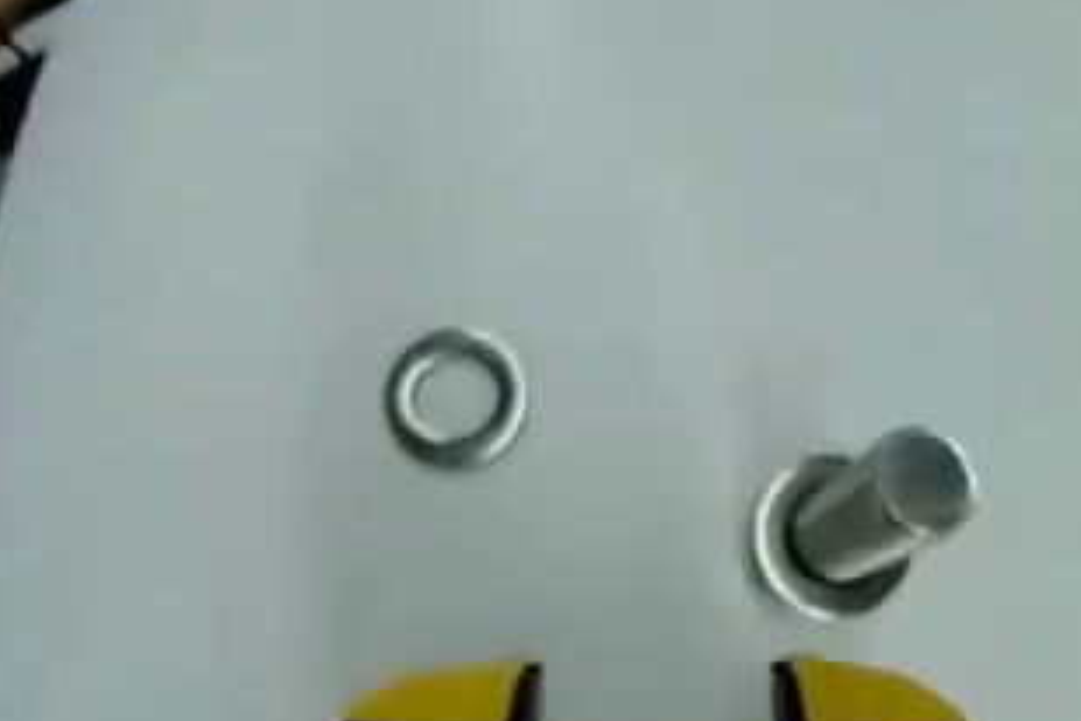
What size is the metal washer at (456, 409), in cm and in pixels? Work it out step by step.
Physical size ≈ 3.5 cm
Edges: (456, 330), (456, 467)
Size in pixels = 467 - 330 = 137 px
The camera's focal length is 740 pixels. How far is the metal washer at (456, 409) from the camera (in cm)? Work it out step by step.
Depth = focal length · physical size / size in pixels = 740 · 3.5 / 137 = 18.9 cm
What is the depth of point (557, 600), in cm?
15.8
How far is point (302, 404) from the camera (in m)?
0.176
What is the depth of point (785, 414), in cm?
17.7
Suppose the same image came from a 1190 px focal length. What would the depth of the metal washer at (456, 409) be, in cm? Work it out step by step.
Depth = focal length · physical size / size in pixels = 1190 · 3.5 / 137 = 30.4 cm
